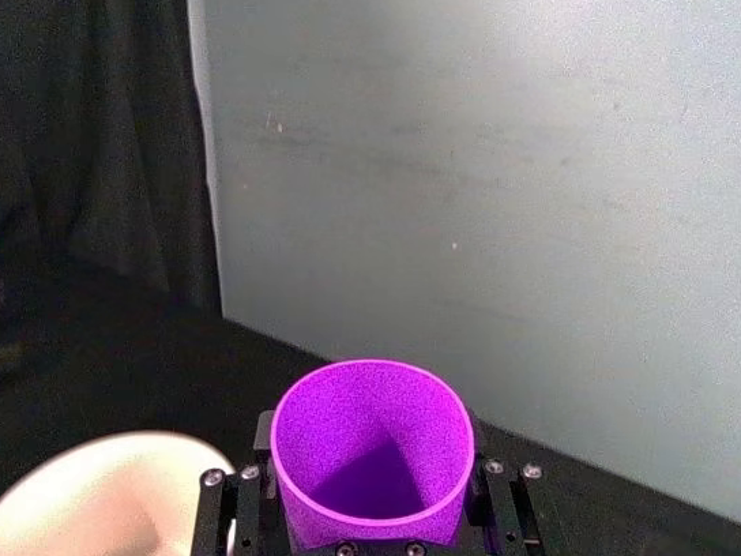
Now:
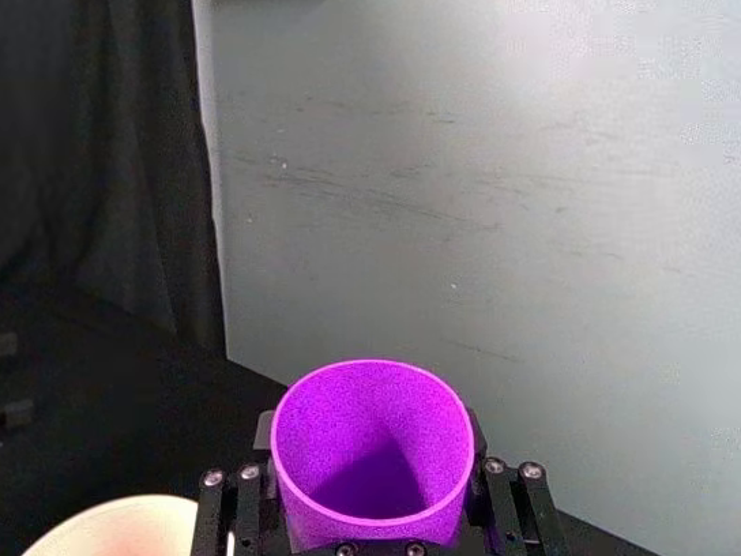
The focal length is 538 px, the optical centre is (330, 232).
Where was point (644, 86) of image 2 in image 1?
[653, 28]
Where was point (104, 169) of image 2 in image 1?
[94, 132]
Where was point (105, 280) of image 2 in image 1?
[98, 247]
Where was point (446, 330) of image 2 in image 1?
[446, 291]
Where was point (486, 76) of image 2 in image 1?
[488, 25]
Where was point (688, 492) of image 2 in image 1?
[692, 447]
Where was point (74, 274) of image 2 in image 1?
[65, 241]
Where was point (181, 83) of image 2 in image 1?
[173, 43]
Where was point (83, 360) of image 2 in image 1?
[76, 319]
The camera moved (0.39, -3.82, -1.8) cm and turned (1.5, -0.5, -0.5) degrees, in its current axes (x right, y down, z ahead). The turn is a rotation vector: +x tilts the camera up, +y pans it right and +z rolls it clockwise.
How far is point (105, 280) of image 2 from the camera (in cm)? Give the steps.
In image 1: (98, 247)
Lens distortion: small
Without the rotation = (98, 247) rotated by (-1.5, 0.5, 0.5) degrees = (103, 259)
Shift in y = 259 - 280 = -21 px
Pixels from centre = 259 - 232 = 27 px
Depth = (focal length * move down - pixels from centre * move ahead) / shift = (538 * (-3.82) - 27 * (-1.8)) / (-21) = (-2055.16 - (-48.6)) / (-21) = -2006.56 / (-21) = 95.6 cm
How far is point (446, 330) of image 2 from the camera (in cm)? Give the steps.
In image 1: (446, 291)
Lens distortion: small
Without the rotation = (446, 291) rotated by (-1.5, 0.5, 0.5) degrees = (451, 306)
Shift in y = 306 - 330 = -24 px
Pixels from centre = 306 - 232 = 74 px
Depth = (focal length * move down - pixels from centre * move ahead) / shift = (538 * (-3.82) - 74 * (-1.8)) / (-24) = (-2055.16 - (-133.2)) / (-24) = -1921.96 / (-24) = 80.1 cm
